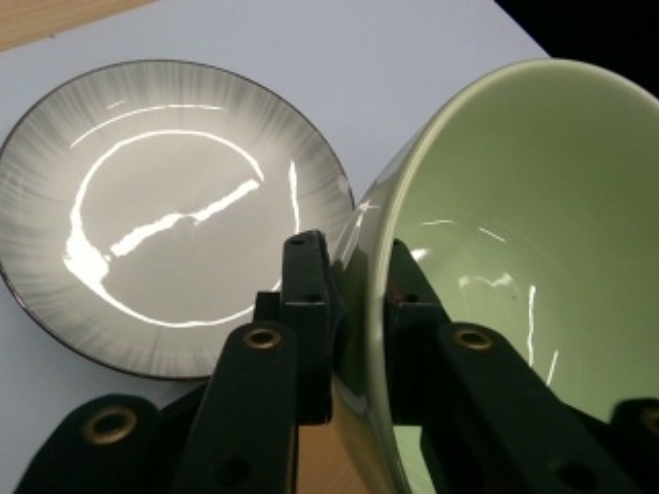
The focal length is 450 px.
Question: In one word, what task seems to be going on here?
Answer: Grasping

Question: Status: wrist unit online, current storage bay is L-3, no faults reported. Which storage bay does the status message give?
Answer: The storage bay given is L-3.

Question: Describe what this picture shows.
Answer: A black gripper holds the rim of a pale green bowl beside a shiny grey and white plate with a dark edge on a white surface.

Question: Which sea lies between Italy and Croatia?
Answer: The Adriatic Sea lies between Italy and Croatia.

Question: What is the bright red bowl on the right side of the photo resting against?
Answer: The bowl on the right is pale green, not bright red.

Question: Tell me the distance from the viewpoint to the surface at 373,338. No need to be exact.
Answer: 3 in

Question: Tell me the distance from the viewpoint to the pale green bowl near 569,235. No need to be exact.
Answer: 8 in

